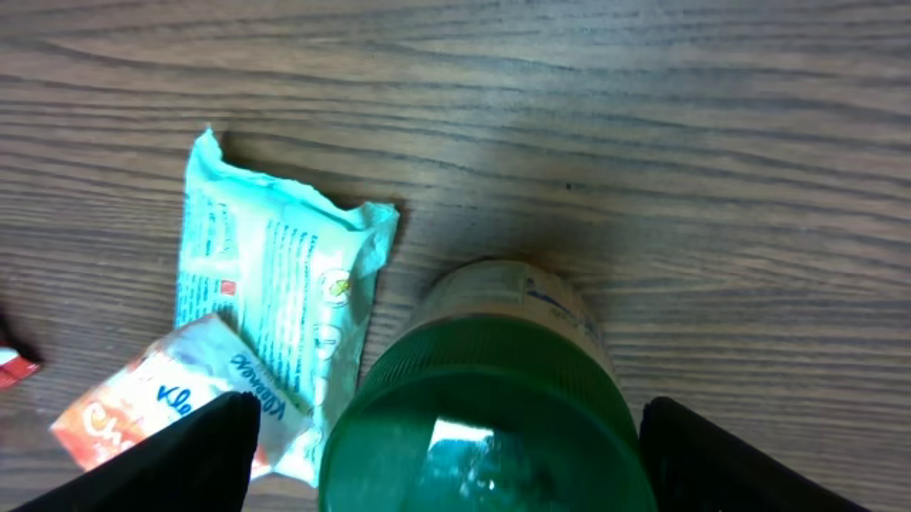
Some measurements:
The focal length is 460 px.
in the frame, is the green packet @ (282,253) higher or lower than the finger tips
Higher.

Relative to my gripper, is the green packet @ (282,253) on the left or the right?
Left.

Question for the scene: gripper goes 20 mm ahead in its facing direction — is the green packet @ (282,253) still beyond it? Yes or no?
Yes.

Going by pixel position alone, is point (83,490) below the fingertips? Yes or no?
Yes.

